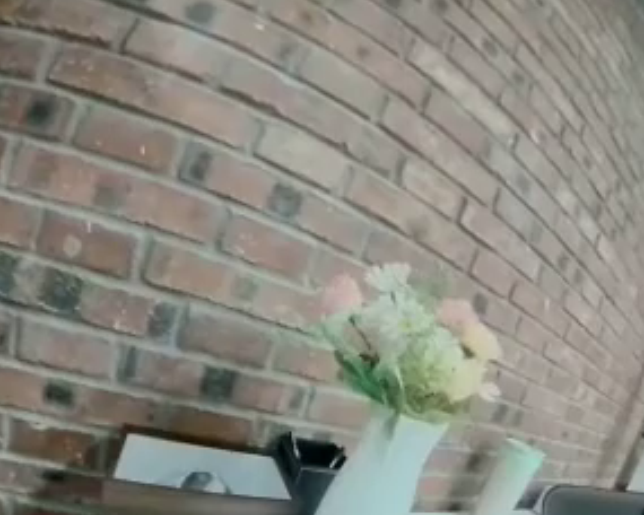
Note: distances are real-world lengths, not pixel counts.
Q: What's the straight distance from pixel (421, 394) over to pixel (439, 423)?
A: Around 4.1 centimetres.
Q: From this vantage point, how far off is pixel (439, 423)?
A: Roughly 24.6 centimetres.
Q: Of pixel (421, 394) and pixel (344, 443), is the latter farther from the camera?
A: yes
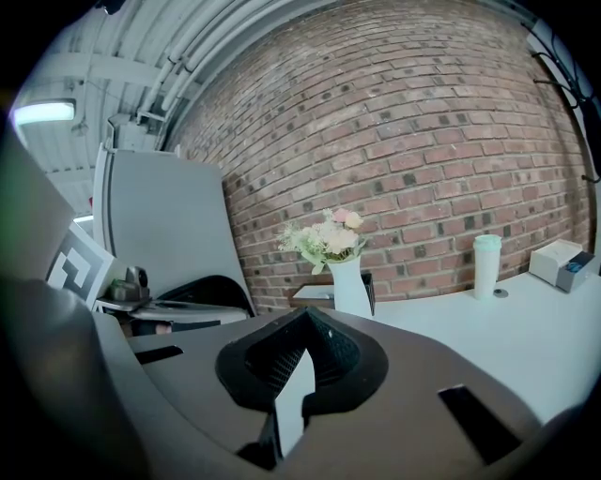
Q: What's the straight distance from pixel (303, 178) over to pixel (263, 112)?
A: Around 42.2 centimetres.
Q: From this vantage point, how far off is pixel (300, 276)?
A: Roughly 59.5 centimetres.
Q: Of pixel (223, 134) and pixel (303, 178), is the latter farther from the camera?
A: no
